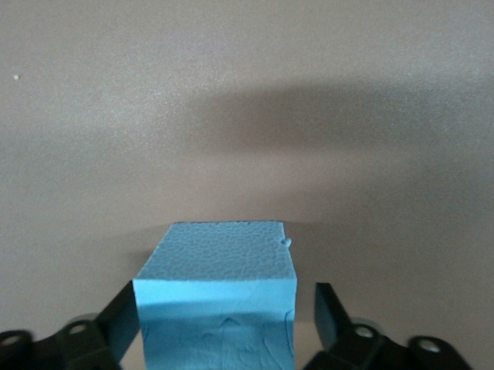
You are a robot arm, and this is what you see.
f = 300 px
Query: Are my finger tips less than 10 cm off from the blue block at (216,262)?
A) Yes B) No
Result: A
